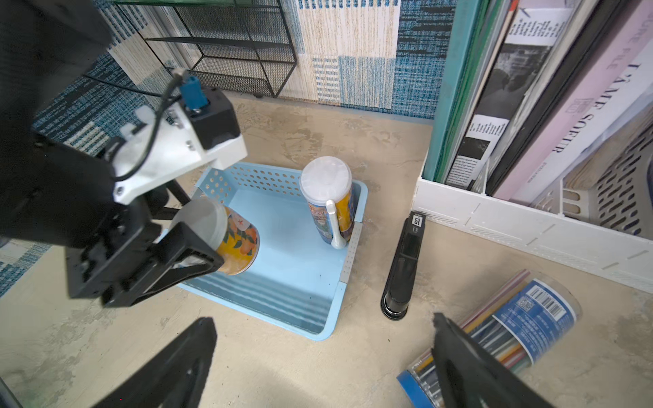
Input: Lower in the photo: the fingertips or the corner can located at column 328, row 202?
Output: the fingertips
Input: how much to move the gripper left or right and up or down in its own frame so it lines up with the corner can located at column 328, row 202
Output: 4 millimetres right; 33 millimetres down
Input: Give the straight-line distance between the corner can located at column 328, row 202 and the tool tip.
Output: approx. 183 millimetres
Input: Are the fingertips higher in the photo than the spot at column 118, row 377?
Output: yes
